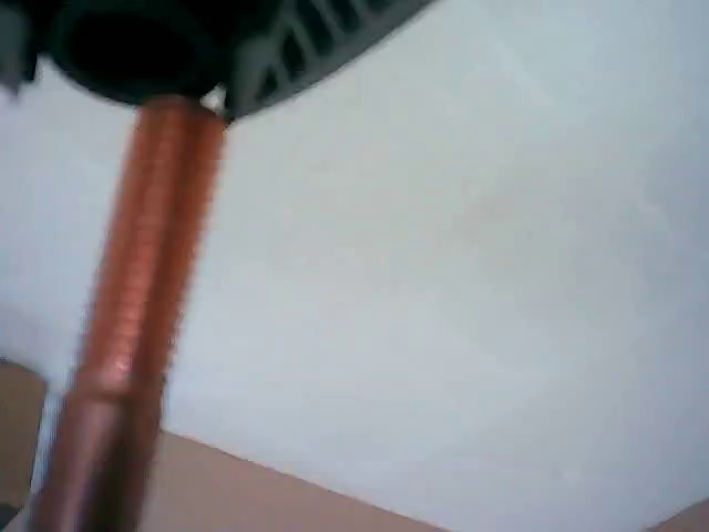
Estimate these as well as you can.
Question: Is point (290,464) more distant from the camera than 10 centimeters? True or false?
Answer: True

